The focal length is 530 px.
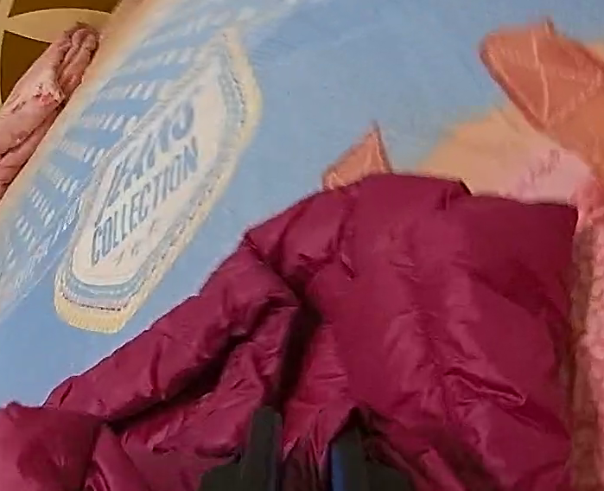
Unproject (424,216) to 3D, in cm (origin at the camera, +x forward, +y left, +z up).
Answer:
(15.2, -3.6, 0.9)

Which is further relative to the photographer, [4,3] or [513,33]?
[4,3]

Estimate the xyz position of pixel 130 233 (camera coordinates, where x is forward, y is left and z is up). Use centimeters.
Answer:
(46.1, 15.4, 1.2)

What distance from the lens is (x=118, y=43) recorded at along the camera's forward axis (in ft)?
3.653

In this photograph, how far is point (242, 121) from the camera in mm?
406

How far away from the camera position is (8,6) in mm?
1400

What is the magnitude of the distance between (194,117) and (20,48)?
1441 mm

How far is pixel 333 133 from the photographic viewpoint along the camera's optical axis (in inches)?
12.10

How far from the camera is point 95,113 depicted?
87.2cm

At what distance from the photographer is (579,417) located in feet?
0.433

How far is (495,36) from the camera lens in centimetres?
24.6

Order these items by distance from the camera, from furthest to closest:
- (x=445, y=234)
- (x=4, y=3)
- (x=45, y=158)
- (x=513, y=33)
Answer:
(x=4, y=3) > (x=45, y=158) > (x=513, y=33) > (x=445, y=234)

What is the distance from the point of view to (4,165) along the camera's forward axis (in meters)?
1.290

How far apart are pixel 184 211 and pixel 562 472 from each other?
343mm

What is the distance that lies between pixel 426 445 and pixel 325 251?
76 millimetres

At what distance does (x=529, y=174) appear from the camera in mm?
192

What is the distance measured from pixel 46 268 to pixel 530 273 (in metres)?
0.616

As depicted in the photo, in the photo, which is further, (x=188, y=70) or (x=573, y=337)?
(x=188, y=70)

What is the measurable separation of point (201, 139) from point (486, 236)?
1.143ft

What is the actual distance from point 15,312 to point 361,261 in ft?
2.082

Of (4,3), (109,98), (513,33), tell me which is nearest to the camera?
(513,33)

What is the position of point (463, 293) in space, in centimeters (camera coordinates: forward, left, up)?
(12.7, -4.0, -1.2)

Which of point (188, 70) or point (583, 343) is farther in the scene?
point (188, 70)
